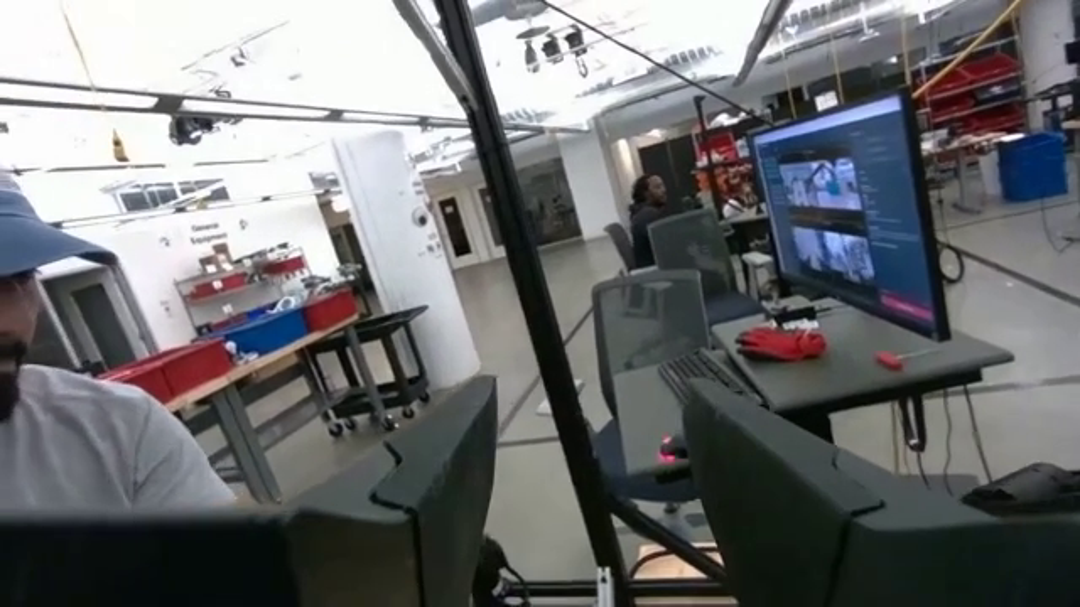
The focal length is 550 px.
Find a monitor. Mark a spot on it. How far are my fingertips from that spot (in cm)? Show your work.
Where the fingertips would meet: at (594, 400), depth ≈ 10.9 cm
Monitor: at (837, 161), depth ≈ 107.1 cm
Forward = object depth − fingertip depth = 107.1 − 10.9 = 96.2 cm
Right of the fingertips ≈ 57.4 cm
Down from the fingertips ≈ -30.6 cm
Distance = √(forward² + right² + down²) = √(96.2² + 57.4² + (-30.6)²) = 116.1 cm
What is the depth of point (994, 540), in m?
0.04
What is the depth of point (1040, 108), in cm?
495.0
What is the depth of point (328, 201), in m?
5.66
